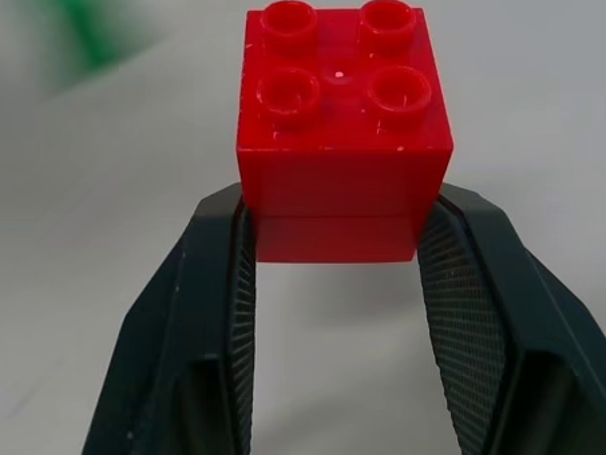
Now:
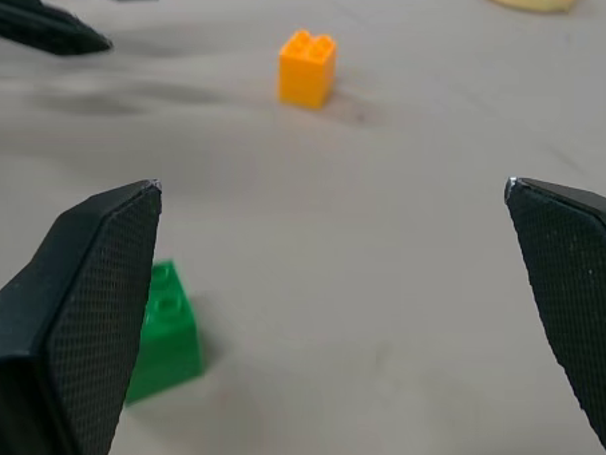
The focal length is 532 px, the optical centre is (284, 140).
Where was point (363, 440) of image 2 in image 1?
hidden
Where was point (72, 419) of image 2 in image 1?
on the gripper
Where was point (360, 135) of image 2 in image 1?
out of view
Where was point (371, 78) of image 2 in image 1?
out of view
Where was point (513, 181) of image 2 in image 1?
on the gripper
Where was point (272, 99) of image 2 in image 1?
out of view
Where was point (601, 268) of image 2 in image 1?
on the gripper
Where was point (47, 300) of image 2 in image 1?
on the gripper
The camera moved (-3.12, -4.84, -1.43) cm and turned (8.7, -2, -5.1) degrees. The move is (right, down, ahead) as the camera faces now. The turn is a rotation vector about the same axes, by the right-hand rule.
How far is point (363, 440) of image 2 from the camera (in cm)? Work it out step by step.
Match in image 1: hidden, so can't triangulate
Estimated depth ≈ 18.0 cm
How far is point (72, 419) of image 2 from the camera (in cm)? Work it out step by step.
Match in image 1: it moves with the camera, so can't triangulate
Estimated depth ≈ 6.2 cm
